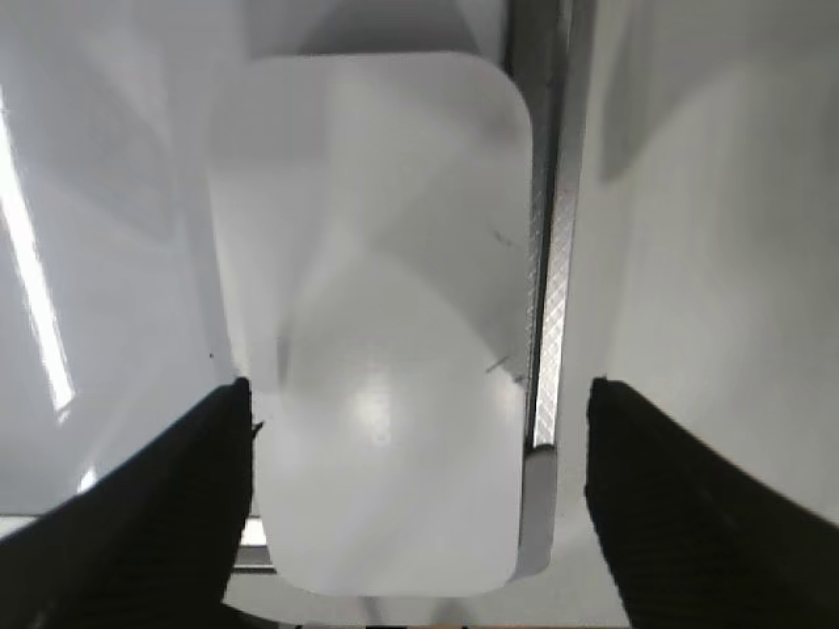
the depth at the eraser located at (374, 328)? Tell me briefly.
The z-distance from the camera to the eraser located at (374, 328) is 15.1 cm.

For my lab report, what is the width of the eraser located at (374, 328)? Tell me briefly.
The eraser located at (374, 328) is roughly 7.0 cm across.

